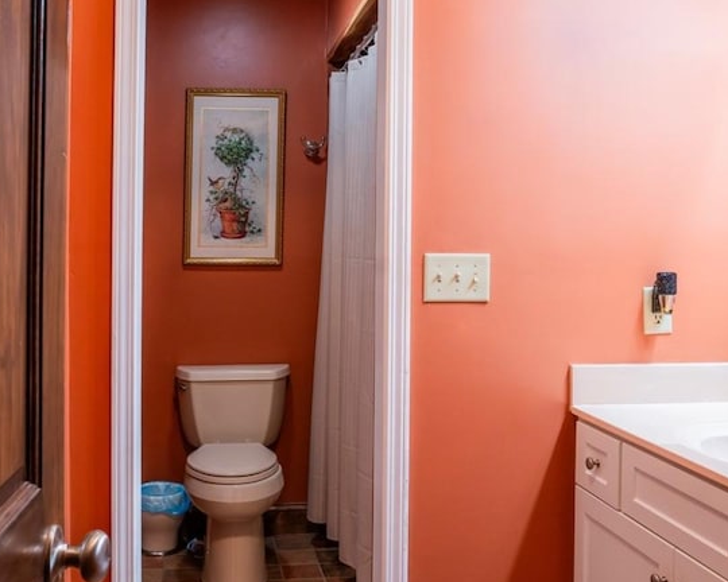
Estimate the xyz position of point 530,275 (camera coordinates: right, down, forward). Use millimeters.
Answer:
(428, -40, 2070)

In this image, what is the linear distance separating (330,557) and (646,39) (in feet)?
7.48

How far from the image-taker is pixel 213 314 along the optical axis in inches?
139

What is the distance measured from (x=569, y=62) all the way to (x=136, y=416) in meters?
1.39

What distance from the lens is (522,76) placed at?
2.06 meters

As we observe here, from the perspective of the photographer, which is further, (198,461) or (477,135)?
(198,461)

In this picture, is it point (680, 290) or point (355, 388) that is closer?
point (680, 290)

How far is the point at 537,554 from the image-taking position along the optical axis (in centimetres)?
209

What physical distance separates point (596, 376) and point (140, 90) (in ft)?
4.38

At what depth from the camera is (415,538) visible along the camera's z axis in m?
2.03

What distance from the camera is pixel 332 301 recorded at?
328 cm

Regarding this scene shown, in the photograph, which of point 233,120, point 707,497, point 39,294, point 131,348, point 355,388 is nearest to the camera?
point 39,294

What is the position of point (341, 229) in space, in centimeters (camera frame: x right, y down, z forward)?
(-9, -24, 320)

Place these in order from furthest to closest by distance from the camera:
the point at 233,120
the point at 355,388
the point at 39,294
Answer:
the point at 233,120
the point at 355,388
the point at 39,294

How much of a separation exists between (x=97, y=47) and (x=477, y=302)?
107 centimetres

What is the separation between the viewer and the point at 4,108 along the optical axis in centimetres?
69

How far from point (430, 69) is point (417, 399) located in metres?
0.83

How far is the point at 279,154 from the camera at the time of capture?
3.54 meters

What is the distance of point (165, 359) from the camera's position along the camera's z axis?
3.49 metres

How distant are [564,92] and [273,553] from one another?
221 centimetres

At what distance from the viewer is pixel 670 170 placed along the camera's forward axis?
214 centimetres

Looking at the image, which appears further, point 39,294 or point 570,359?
point 570,359

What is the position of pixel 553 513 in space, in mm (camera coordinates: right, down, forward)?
(493, 581, 2090)
